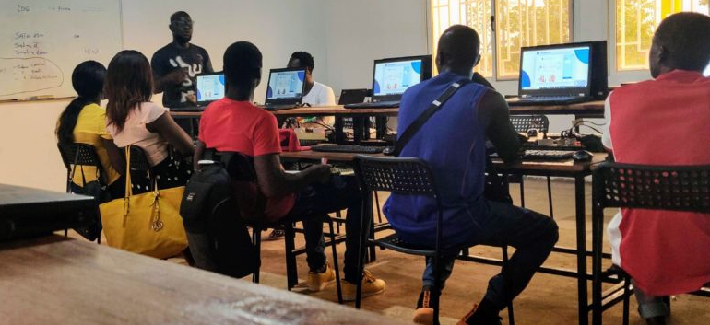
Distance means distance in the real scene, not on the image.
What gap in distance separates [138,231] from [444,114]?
1.30m

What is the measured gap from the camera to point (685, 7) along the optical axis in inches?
229

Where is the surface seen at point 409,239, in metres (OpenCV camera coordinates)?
(0.19, 0.27, 2.55)

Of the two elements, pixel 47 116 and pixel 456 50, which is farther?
pixel 47 116

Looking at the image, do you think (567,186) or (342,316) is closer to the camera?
(342,316)

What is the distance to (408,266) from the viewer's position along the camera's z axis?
3888 mm

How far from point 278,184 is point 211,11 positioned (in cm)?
451

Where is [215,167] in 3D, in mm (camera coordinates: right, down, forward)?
(-513, 17, 2668)

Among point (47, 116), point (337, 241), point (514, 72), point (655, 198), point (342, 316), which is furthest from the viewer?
point (514, 72)

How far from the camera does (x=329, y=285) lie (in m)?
3.54

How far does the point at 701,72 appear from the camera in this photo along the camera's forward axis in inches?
85.2

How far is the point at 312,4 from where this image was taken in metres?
7.93

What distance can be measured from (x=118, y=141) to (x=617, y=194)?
207 centimetres

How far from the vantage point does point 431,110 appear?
2.46 meters

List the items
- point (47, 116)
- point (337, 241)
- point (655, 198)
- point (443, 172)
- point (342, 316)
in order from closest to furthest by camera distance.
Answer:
point (342, 316)
point (655, 198)
point (443, 172)
point (337, 241)
point (47, 116)

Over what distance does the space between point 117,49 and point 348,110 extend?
3.17 metres

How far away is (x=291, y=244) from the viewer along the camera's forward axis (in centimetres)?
320

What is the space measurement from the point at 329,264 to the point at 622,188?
2.14 metres

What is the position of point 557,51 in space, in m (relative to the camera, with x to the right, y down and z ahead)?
(0.95, -0.52, 3.48)

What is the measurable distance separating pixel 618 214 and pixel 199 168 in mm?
1489

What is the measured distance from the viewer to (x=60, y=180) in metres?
5.91

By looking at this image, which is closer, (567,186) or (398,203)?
(398,203)

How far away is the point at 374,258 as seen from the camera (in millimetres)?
4050
